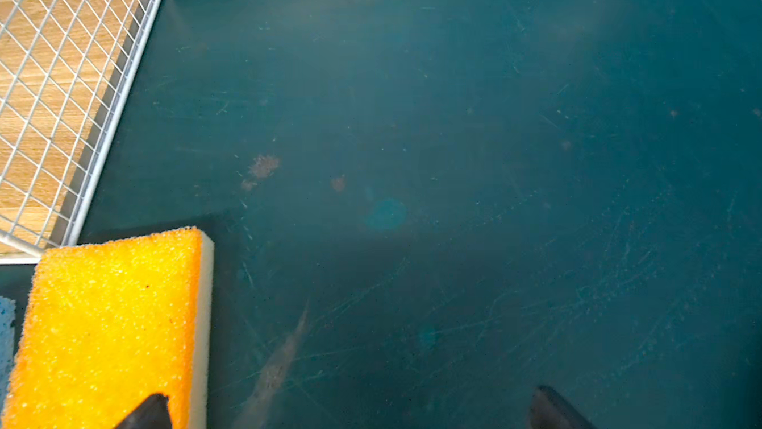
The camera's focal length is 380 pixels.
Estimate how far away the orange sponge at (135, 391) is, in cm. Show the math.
True span ≈ 7.9 cm
Opposite edges: (9, 385), (207, 395)
Span in pixels = √((207 − 9)² + (395 − 385)²) = 198 px
Depth = focal length × true span / span in pixels = 380 × 7.9 / 198 = 15.2 cm
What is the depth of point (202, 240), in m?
0.173
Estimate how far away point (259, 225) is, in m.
0.190
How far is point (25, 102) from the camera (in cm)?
22.5
